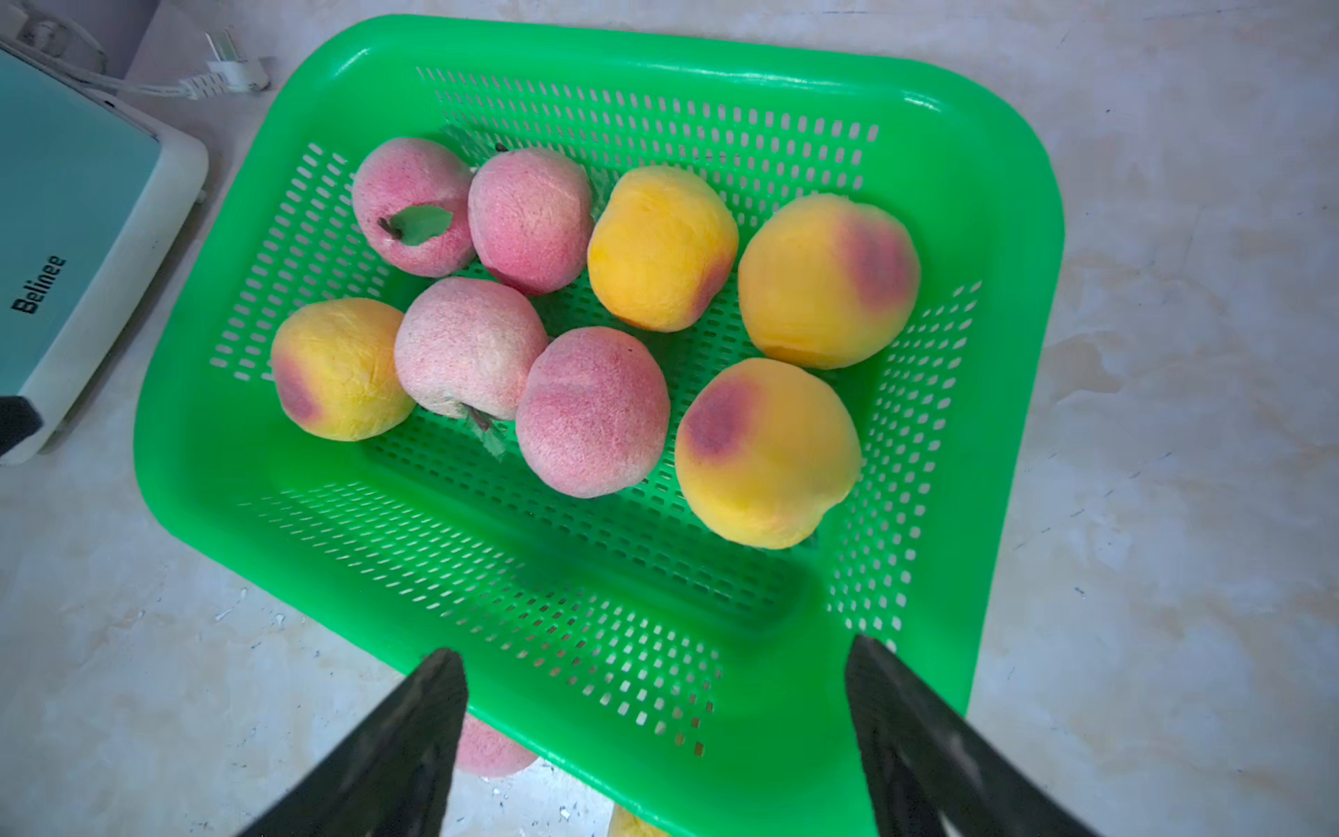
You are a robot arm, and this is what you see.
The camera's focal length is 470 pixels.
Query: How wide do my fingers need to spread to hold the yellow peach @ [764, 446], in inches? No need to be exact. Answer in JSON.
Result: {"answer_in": 3}
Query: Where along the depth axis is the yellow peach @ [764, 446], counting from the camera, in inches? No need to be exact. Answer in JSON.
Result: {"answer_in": 7}
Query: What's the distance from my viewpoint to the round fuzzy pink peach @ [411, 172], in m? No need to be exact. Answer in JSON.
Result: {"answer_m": 0.26}
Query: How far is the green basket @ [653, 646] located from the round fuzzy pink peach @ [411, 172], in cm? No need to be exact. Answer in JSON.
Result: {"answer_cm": 27}
